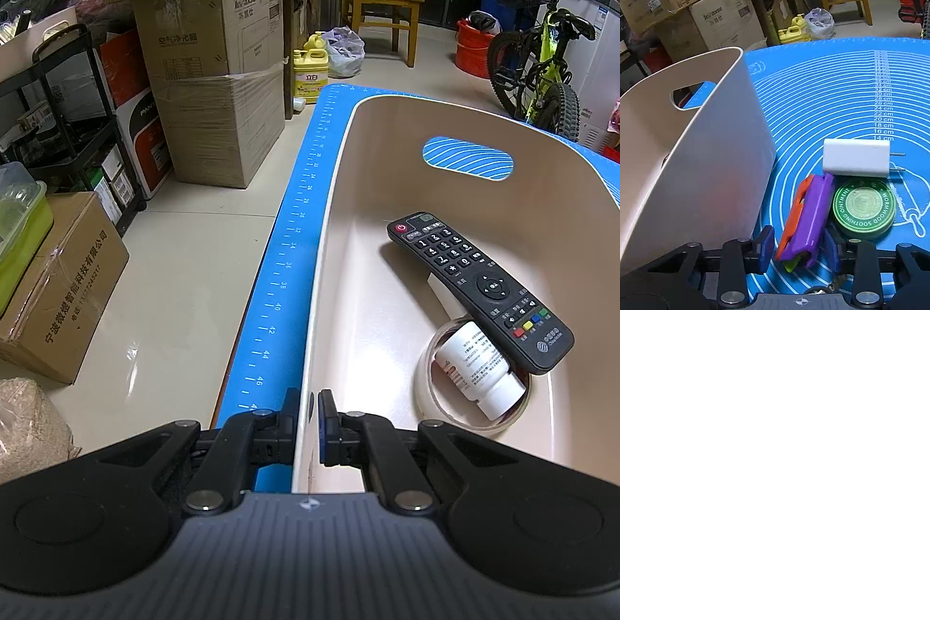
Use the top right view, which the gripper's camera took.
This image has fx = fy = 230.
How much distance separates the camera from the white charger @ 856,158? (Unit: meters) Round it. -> 0.16 m
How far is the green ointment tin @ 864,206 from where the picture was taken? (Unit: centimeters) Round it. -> 15 cm
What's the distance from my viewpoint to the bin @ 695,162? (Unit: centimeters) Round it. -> 11 cm
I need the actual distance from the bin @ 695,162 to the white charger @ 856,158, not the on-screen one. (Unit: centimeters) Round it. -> 11 cm
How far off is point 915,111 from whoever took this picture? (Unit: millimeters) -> 218 mm
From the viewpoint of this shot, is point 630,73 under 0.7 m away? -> Nope
